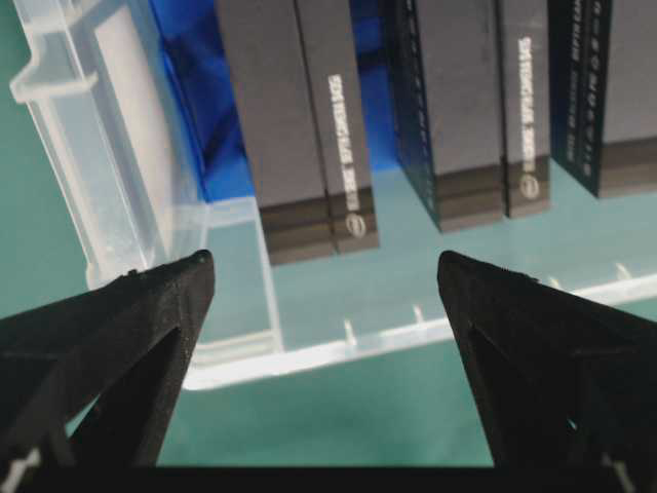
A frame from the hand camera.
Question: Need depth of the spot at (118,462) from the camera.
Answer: 4.8 inches.

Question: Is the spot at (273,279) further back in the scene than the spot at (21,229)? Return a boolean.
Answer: False

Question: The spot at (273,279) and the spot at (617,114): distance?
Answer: 6.9 inches.

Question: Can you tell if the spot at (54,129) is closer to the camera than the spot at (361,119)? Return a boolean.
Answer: True

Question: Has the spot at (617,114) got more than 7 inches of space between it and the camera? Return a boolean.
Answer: True

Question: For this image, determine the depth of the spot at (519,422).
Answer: 4.9 inches.

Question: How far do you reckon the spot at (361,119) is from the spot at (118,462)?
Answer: 7.5 inches.

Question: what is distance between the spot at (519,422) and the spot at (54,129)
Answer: 6.8 inches.

